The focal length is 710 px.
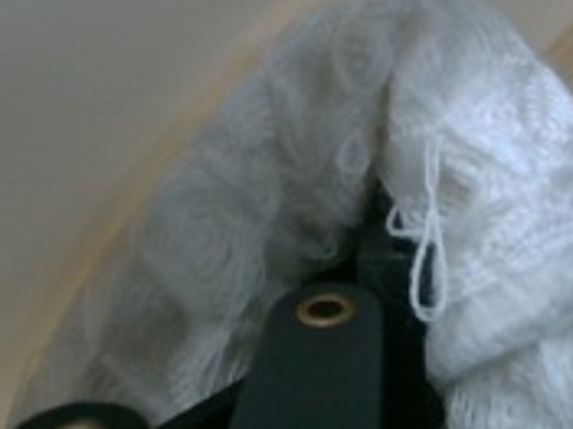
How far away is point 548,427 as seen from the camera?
0.065 metres

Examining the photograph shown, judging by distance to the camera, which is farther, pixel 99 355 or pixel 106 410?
pixel 99 355

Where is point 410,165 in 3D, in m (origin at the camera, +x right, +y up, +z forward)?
(0.014, 0.005, 0.077)

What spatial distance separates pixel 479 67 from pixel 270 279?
0.120 ft

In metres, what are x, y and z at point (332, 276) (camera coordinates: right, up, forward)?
(0.006, -0.008, 0.094)

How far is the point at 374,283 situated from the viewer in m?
0.082

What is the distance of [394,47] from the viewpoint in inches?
3.16

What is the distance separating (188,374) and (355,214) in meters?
0.028

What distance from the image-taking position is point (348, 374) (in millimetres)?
67

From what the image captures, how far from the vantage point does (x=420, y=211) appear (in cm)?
7.8

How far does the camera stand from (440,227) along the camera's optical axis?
7.4 cm

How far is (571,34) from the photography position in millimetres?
156

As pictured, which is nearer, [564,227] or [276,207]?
[564,227]

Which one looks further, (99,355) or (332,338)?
(99,355)

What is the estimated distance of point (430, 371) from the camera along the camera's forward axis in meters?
0.073
